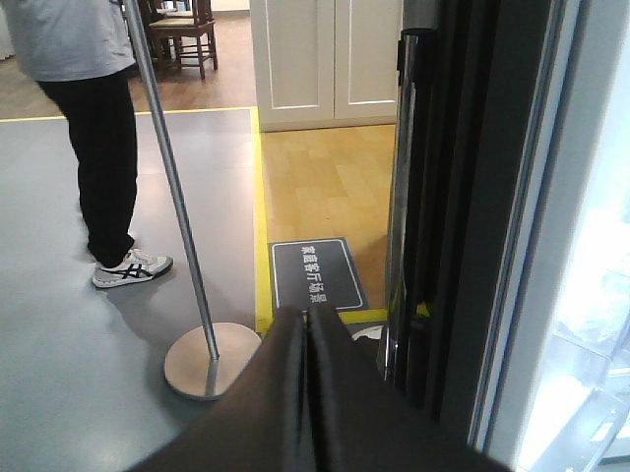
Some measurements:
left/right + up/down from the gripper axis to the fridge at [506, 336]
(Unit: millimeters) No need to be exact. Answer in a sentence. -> Move the gripper 197 mm right and 207 mm down.
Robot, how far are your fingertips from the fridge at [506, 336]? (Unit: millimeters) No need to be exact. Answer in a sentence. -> I'd put it at 404 mm.
